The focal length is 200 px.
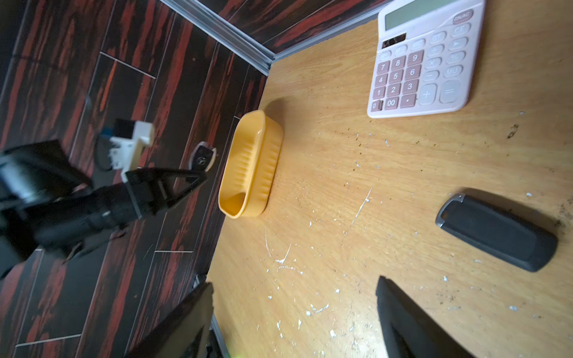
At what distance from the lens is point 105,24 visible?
18.10 inches

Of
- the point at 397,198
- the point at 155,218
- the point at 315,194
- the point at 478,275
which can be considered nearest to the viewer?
the point at 478,275

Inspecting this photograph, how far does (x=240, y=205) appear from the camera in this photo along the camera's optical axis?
517mm

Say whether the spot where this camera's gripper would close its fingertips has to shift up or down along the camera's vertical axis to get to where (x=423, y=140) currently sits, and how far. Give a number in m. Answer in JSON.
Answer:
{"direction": "up", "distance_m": 0.092}

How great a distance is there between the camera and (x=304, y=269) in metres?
0.345

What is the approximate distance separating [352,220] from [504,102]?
202 millimetres

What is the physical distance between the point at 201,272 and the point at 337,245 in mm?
610

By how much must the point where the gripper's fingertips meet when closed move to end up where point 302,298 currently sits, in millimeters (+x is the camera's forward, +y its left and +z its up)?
(241, -20, -139)

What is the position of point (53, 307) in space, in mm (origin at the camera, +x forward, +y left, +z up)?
(503, 596, -306)

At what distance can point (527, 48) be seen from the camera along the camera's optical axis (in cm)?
19.2

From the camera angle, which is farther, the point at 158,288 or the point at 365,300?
the point at 158,288

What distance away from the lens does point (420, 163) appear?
24.4 centimetres

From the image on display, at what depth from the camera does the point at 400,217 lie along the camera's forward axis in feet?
0.814

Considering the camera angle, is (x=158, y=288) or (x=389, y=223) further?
(x=158, y=288)

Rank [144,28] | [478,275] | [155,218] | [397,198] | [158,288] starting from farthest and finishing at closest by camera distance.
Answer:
[158,288] > [155,218] > [144,28] > [397,198] > [478,275]

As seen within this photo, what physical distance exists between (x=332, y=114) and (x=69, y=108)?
58.7cm

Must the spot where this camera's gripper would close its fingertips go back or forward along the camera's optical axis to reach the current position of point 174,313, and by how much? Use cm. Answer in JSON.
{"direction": "back", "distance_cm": 1.9}

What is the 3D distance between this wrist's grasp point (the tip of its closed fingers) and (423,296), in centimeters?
19.6

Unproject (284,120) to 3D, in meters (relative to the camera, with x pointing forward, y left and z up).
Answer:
(0.501, 0.014, 0.133)

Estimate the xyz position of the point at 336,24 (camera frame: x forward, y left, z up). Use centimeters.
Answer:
(42.8, -9.9, 30.6)

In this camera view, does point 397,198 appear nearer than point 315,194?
Yes

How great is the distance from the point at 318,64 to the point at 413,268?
40.6 cm

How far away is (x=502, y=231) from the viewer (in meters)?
0.168

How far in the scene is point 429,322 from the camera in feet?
0.227

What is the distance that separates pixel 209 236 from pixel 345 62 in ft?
2.126

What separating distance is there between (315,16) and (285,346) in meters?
0.619

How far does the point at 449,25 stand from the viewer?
0.232 meters
